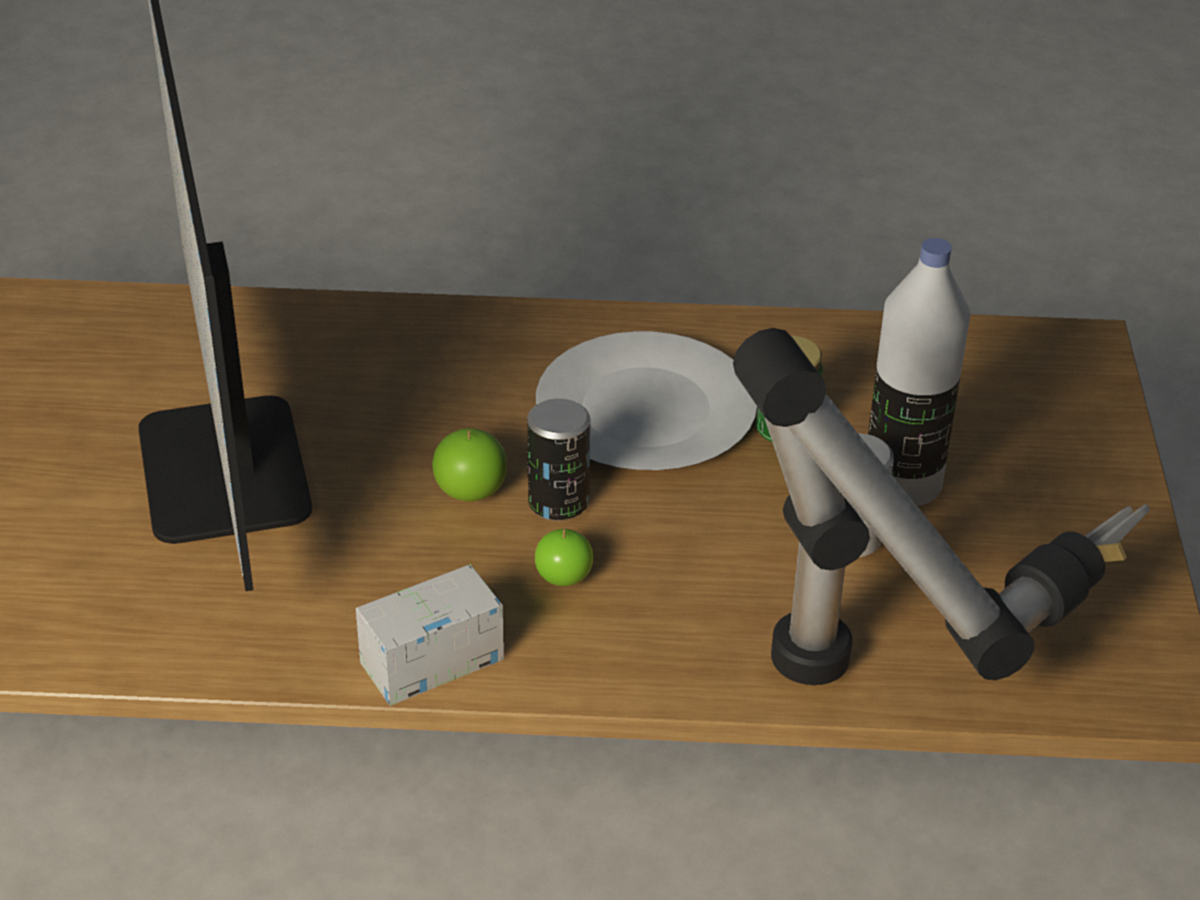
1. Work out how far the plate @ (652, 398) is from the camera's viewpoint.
Roughly 2.36 m.
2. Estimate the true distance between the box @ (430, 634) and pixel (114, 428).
My estimate is 0.55 m.
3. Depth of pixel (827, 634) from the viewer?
About 2.00 m.
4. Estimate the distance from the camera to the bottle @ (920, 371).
I'd say 2.11 m.
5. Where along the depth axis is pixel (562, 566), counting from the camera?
Roughly 2.09 m from the viewpoint.
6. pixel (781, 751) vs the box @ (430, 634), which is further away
Pixel (781, 751) is deeper.
